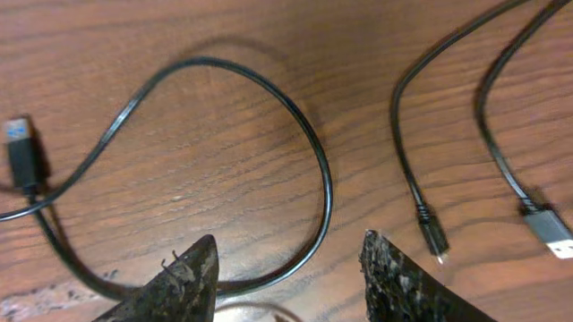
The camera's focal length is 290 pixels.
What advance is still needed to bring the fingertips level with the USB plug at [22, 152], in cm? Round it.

8 cm.

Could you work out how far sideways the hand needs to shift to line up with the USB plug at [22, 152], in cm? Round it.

Left by 16 cm.

